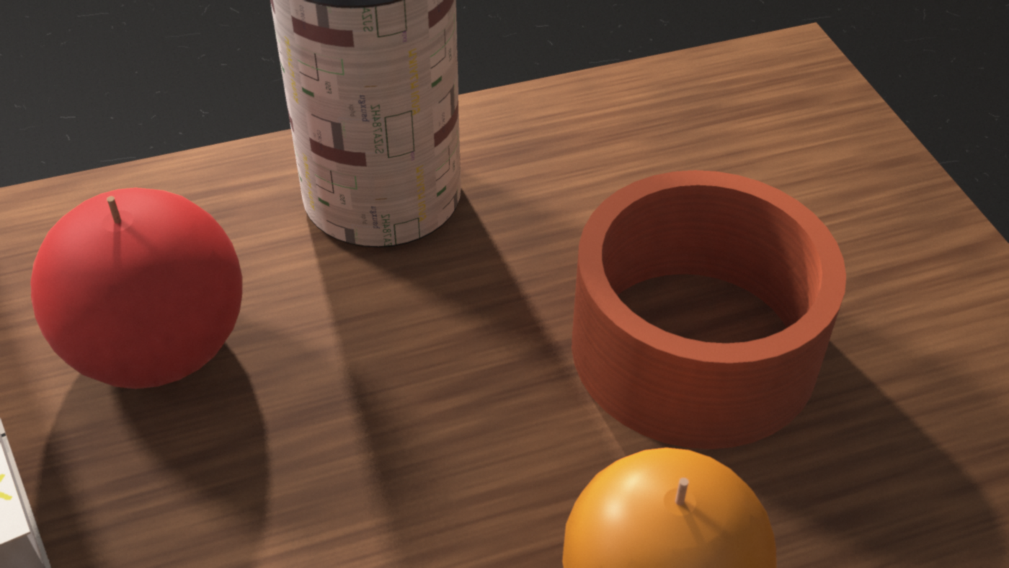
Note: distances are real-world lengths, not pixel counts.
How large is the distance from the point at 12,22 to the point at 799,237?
1.609 m

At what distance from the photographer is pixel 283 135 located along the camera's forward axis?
53.0 centimetres

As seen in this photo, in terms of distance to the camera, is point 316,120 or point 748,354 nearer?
point 748,354

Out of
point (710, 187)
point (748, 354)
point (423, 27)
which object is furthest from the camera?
point (710, 187)

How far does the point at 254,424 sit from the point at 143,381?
41mm

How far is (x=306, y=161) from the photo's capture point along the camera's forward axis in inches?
18.07

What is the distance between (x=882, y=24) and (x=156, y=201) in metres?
1.562

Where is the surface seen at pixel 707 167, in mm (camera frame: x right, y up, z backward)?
(88, 51, -517)

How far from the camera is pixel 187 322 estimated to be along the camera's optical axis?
39.8 centimetres

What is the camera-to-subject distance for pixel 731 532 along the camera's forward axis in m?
0.332

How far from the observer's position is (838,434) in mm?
422

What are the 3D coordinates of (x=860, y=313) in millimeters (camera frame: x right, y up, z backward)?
(138, -11, -461)

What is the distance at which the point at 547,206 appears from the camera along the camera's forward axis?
500mm

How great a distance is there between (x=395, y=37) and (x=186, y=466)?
0.538 feet

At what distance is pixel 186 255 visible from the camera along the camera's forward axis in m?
0.398

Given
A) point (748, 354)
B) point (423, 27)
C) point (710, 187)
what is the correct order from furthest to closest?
1. point (710, 187)
2. point (423, 27)
3. point (748, 354)

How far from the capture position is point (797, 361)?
393mm

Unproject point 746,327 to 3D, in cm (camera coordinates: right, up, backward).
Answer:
(9.2, -1.7, -45.5)

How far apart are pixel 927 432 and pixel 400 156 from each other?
0.215m

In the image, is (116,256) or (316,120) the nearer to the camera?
(116,256)

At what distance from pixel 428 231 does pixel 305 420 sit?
98mm

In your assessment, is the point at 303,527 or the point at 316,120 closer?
the point at 303,527

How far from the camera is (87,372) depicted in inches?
15.99
